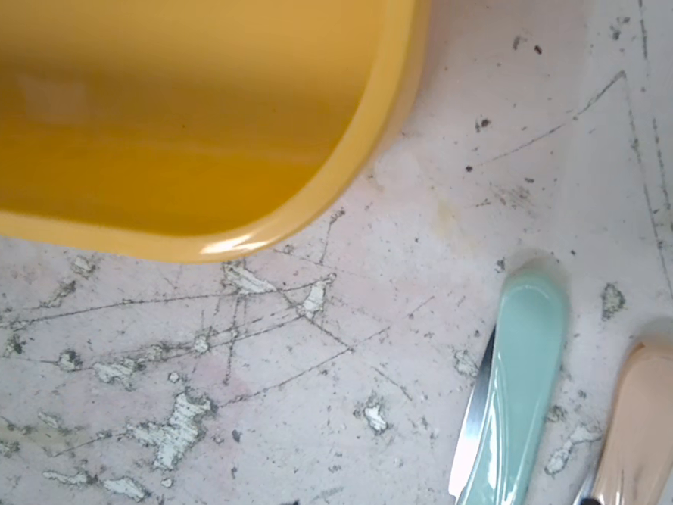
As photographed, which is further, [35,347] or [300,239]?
[35,347]

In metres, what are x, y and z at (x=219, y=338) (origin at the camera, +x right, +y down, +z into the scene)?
(-0.040, 0.029, 0.198)

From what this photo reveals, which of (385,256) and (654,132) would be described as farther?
(385,256)

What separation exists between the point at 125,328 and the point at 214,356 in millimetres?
38

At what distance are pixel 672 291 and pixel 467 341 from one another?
0.066 meters

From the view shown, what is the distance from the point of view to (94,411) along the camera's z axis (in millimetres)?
223

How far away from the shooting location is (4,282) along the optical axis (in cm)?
22.9

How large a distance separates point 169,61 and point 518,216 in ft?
0.418

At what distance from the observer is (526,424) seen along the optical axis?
156 mm

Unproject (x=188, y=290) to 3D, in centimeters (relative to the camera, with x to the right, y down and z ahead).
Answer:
(-5.2, 1.3, 20.1)

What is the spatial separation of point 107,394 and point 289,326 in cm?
8.2

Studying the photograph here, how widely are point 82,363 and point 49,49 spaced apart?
0.109 meters

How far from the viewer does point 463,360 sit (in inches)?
6.60

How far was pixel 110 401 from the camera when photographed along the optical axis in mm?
219

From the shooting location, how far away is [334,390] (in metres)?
0.185

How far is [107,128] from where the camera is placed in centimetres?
19.7

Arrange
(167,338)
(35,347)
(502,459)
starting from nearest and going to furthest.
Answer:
(502,459), (167,338), (35,347)

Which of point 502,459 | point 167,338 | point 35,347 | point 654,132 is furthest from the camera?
point 35,347

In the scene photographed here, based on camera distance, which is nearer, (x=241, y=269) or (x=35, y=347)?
(x=241, y=269)

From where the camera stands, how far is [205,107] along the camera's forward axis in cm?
18.4

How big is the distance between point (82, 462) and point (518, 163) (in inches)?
7.99

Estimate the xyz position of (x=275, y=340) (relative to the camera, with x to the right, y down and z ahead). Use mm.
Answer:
(-20, 29, 191)

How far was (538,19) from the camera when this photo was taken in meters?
0.146
